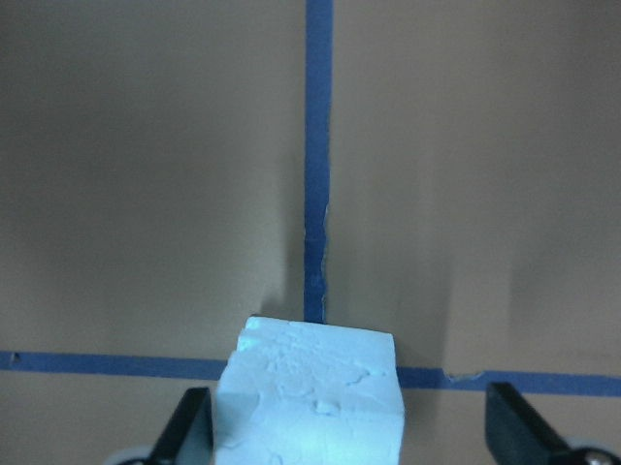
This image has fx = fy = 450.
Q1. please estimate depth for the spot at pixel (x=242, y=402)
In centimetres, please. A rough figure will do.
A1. That's 14cm.

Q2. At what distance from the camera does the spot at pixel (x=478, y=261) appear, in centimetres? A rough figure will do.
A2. Estimated at 18cm.

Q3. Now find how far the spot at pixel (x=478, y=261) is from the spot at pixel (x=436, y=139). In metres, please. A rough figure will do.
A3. About 0.05m.

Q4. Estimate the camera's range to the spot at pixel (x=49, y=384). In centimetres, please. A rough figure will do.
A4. Roughly 21cm.

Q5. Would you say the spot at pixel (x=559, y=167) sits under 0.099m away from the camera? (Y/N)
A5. N

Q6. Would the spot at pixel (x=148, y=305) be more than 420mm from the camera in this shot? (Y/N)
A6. N

